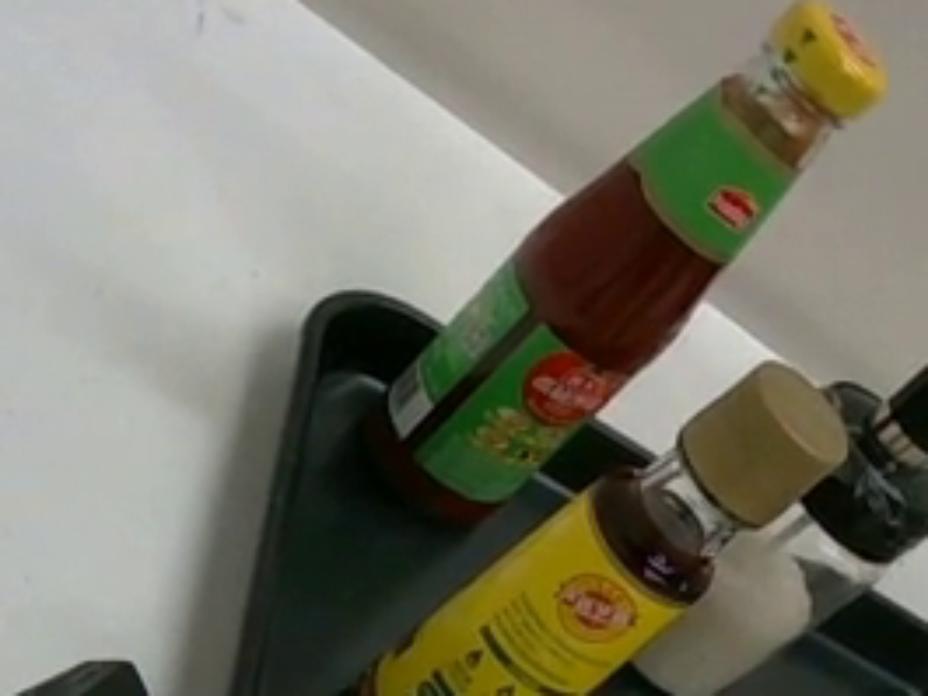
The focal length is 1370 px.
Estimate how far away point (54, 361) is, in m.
0.37
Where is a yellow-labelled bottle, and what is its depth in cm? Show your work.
Position in the image: (534, 634)
Opposite edges: (543, 521), (644, 641)
Size in the image = sqrt((644 - 543)^2 + (641 - 521)^2) = 157 px
Real size ≈ 3.7 cm
Depth = focal length * real size / size in the image = 1370 * 3.7 / 157 = 32.3 cm
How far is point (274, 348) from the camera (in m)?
0.44
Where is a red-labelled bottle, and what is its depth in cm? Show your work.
Position in the image: (614, 274)
Opposite edges: (396, 490), (854, 32)
Size in the image = sqrt((854 - 396)^2 + (490 - 32)^2) = 648 px
Real size ≈ 18.9 cm
Depth = focal length * real size / size in the image = 1370 * 18.9 / 648 = 40.0 cm
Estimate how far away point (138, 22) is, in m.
0.49
